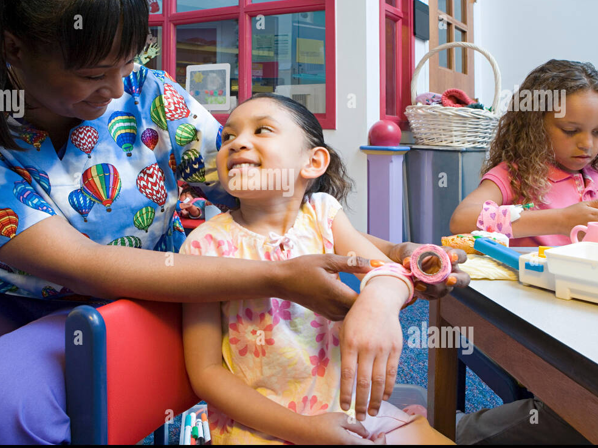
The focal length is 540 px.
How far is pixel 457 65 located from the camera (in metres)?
4.03

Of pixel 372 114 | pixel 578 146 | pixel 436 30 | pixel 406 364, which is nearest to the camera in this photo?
pixel 578 146

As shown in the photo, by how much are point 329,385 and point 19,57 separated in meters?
0.70

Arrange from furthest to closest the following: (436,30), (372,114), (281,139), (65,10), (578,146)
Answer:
(436,30) > (372,114) > (578,146) > (281,139) > (65,10)

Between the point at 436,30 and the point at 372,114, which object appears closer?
the point at 372,114

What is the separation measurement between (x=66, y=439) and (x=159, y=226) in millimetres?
451

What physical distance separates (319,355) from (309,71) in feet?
8.12

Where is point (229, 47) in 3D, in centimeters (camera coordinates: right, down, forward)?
(-42, -107, 320)

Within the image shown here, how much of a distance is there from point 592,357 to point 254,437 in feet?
1.40

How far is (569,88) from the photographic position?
1583 millimetres

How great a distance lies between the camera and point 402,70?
11.0 ft

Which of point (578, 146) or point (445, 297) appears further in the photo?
point (578, 146)

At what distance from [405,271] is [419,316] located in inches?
79.9

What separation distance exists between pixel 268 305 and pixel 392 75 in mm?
2757

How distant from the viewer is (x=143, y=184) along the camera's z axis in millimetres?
981

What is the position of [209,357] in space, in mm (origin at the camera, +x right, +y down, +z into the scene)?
(-133, 198, 791)

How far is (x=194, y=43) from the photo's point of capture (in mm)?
3276

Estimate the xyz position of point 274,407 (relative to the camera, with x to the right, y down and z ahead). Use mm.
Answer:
(-34, 247, 729)

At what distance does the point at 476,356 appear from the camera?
4.53 feet

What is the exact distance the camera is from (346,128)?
293cm

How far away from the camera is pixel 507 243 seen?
42.3 inches

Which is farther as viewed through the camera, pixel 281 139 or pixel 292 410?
pixel 281 139

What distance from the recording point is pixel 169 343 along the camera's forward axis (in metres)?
0.77
